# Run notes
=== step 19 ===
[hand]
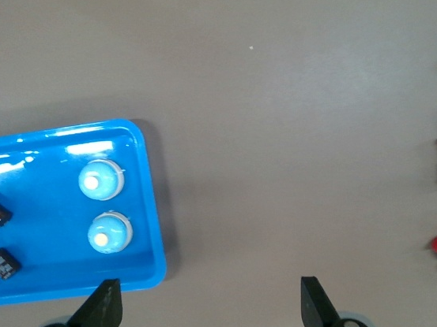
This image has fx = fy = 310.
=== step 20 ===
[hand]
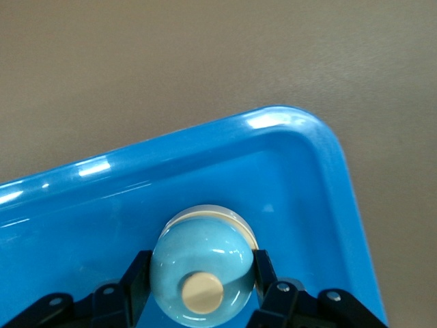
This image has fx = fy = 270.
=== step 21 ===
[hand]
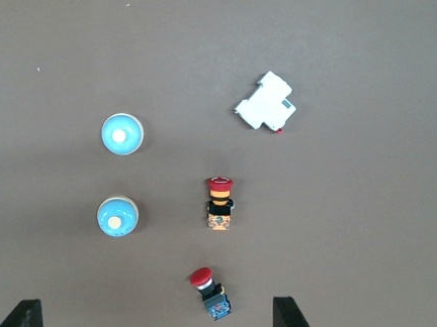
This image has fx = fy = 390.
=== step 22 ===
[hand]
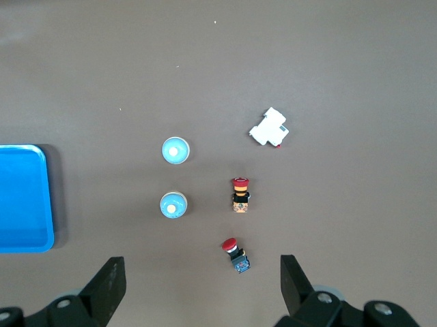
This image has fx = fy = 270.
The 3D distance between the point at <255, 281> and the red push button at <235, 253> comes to 0.103 metres.
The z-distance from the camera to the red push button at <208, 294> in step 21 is 0.624 metres.
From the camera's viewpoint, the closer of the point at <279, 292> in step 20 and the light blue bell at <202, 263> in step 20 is the point at <279, 292> in step 20.
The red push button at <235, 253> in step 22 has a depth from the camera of 0.628 metres.
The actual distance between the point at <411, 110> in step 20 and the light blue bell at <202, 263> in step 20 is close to 0.163 metres.
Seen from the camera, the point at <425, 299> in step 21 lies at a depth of 0.670 metres.
